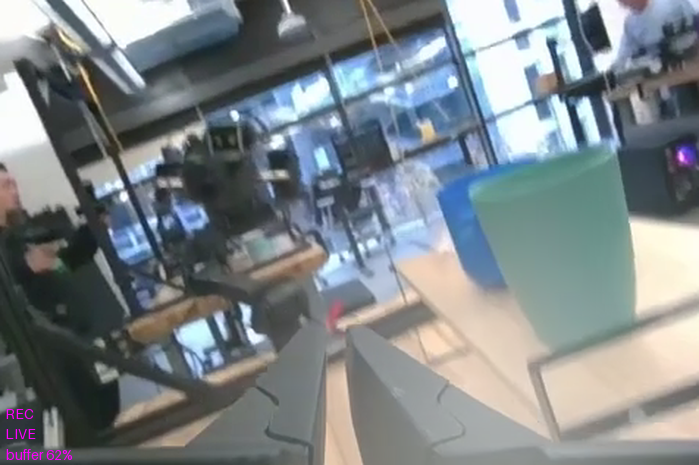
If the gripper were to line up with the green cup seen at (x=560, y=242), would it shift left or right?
The answer is right.

